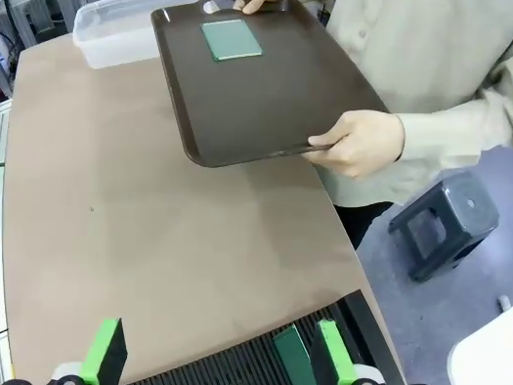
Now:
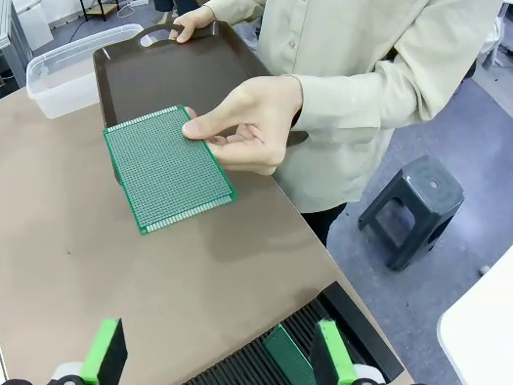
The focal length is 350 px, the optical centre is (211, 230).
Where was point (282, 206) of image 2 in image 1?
[319, 196]
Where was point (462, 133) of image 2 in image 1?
[507, 156]
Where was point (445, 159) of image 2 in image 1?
[485, 179]
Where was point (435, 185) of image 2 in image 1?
[472, 204]
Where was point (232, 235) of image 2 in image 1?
[262, 219]
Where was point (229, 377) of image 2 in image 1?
[231, 367]
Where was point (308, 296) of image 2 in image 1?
[328, 299]
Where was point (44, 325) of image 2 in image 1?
[53, 280]
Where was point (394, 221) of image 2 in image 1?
[424, 231]
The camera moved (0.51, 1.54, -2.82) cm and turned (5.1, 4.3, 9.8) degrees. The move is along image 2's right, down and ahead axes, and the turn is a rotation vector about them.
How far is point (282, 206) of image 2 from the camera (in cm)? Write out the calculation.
Match in image 1: (319, 196)
Lens distortion: small
Corrected for the turn = (319, 196) rotated by (-5.1, -4.3, -9.8) degrees = (286, 212)
Parallax in y = 212 - 206 = 6 px, too small to triangulate
Estimated depth ~ 63.9 cm
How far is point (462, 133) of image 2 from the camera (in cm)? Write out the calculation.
Match in image 1: (507, 156)
Lens distortion: too large to triangulate
Estimated depth ~ 190.4 cm
